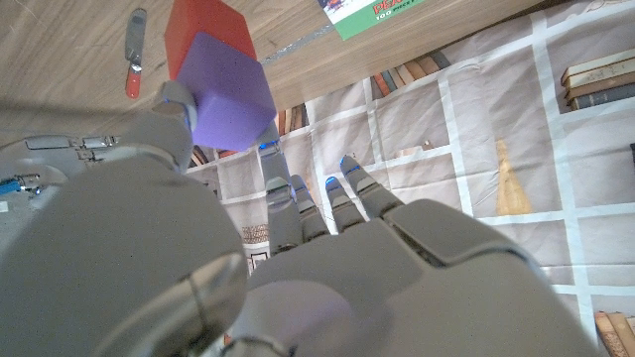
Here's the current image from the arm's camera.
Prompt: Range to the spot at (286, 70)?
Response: Depth: 44.8 centimeters.

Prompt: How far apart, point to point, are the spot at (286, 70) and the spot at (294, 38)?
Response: It comes to 10.2 centimeters.

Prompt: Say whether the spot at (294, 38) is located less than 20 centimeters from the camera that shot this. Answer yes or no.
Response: no

